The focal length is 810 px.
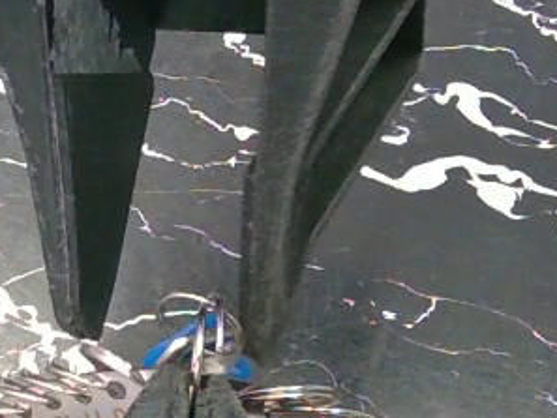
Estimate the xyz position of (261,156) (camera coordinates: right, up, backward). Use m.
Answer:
(-0.003, 0.009, -0.140)

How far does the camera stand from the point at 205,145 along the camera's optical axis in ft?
1.019

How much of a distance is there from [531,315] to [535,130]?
87 mm

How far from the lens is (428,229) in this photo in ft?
0.966

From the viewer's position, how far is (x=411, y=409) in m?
0.249

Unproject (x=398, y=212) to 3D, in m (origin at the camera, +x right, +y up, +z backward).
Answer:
(0.042, -0.002, -0.298)

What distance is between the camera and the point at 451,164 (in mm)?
315

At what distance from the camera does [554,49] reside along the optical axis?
14.19 inches

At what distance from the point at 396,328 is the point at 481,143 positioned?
0.305 feet

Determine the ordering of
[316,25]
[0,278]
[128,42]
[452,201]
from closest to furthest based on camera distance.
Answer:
[316,25], [128,42], [0,278], [452,201]

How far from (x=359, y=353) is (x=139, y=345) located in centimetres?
7.0

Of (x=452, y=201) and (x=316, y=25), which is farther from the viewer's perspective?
(x=452, y=201)

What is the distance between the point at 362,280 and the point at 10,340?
11.9cm

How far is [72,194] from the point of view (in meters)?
0.149

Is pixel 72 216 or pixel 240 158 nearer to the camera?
pixel 72 216

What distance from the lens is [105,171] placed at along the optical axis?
0.165 m

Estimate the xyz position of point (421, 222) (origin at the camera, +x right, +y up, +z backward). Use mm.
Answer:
(50, -5, -296)

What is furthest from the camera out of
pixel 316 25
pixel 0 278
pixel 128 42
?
pixel 0 278

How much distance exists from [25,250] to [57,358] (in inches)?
1.83

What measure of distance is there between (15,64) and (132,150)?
42 millimetres

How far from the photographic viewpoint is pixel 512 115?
1.097ft

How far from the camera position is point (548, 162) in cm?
32.0

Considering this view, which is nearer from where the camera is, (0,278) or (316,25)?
(316,25)
